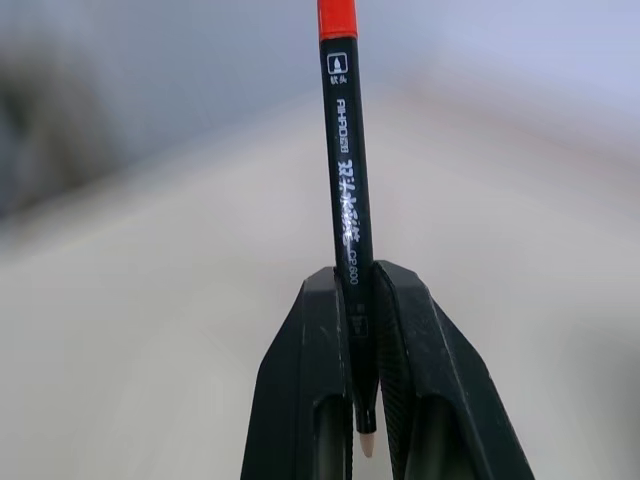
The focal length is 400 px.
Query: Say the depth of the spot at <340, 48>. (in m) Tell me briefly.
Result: I'd estimate 0.097 meters.
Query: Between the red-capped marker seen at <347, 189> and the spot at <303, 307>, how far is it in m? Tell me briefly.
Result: Looks like 0.034 meters.
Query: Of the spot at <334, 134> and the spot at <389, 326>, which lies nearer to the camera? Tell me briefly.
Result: The closer one is the spot at <389, 326>.
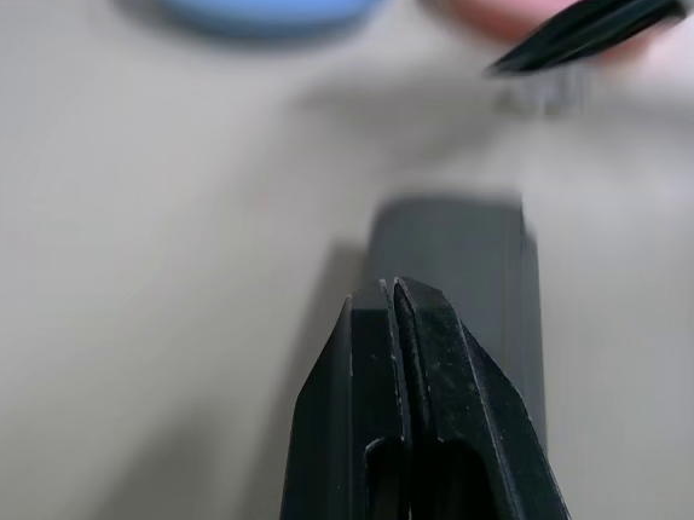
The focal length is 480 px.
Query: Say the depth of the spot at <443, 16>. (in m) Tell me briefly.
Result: I'd estimate 0.355 meters.
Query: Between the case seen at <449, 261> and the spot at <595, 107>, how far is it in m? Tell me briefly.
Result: Looks like 0.210 meters.
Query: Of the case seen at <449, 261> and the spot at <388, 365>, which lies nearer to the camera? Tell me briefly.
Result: The closer one is the spot at <388, 365>.
